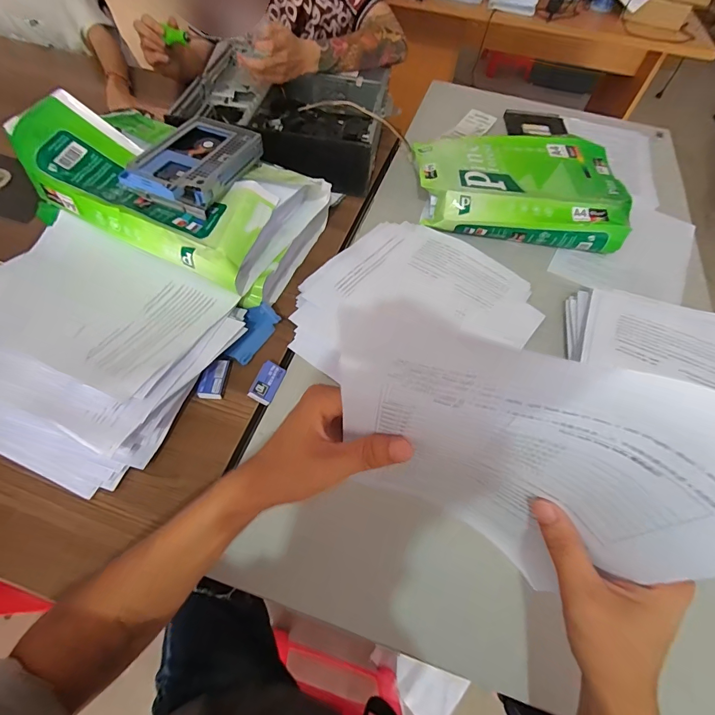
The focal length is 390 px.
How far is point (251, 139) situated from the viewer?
1.878 ft

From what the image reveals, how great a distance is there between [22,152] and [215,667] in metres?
0.718

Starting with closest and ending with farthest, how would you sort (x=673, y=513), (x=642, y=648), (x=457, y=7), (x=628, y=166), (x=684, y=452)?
(x=684, y=452) < (x=673, y=513) < (x=642, y=648) < (x=628, y=166) < (x=457, y=7)

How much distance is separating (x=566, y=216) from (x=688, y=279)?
267mm

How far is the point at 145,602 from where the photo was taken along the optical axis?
0.943ft

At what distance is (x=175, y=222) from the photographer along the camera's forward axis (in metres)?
0.515

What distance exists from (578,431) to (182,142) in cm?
61.4

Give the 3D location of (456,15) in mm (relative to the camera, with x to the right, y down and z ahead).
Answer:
(393, -1360, 1547)

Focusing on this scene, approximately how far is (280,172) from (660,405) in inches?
23.80

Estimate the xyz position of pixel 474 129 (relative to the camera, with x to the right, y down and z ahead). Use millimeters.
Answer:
(279, -544, 928)

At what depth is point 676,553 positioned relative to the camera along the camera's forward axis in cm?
19.9

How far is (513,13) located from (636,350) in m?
1.638

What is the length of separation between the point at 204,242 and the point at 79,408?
0.241 metres

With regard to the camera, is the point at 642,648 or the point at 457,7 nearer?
the point at 642,648

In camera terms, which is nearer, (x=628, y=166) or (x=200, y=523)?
(x=200, y=523)

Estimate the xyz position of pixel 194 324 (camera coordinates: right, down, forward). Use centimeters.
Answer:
(-20.8, -4.2, 49.9)

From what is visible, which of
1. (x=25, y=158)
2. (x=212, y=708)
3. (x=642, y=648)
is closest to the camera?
(x=642, y=648)

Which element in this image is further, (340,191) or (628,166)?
(628,166)

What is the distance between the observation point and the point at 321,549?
16.23 inches

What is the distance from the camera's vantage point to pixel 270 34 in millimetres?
677

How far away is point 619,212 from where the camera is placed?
0.664m

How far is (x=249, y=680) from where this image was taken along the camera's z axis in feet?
1.633

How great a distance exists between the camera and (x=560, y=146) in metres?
0.778
